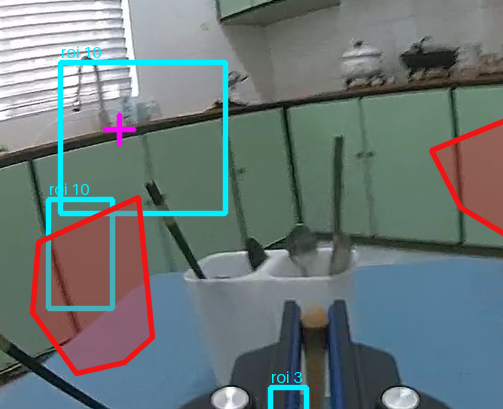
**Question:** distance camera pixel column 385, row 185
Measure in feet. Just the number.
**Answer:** 6.7

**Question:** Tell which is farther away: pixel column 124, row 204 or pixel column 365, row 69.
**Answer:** pixel column 365, row 69

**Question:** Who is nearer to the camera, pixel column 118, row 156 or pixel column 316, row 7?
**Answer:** pixel column 118, row 156

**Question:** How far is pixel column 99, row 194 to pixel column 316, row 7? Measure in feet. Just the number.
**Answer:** 6.0

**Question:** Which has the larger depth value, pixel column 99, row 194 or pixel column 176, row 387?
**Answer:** pixel column 99, row 194

